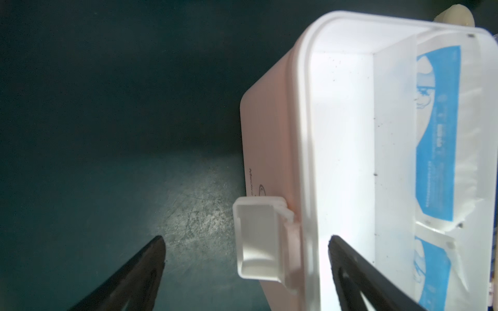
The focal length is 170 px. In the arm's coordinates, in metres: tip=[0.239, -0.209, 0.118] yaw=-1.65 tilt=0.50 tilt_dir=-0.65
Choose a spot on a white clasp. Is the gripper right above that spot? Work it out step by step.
White clasp: at (258, 242)
Spot straight below the gripper: (242, 240)
Gap right in the picture: about 0.010 m
Gap up in the picture: about -0.001 m
Picture right, in the arm's axes = (cos(yaw), sin(yaw)) = (cos(-1.65), sin(-1.65)) = (-0.079, -0.997)
Picture up, in the arm's axes = (-sin(yaw), cos(yaw)) = (0.997, -0.079)
Move = gap right * picture right + gap up * picture up = 0.010 * (-0.079, -0.997) + (-0.001) * (0.997, -0.079) = (-0.002, -0.010) m
Target = tip + move = (0.239, -0.209) + (-0.002, -0.010) = (0.237, -0.219) m
Distance to move = sqrt((-0.002)^2 + (-0.010)^2) = 0.010 m
Lined up (within 0.02 m)? 0.010 < 0.02, so yes
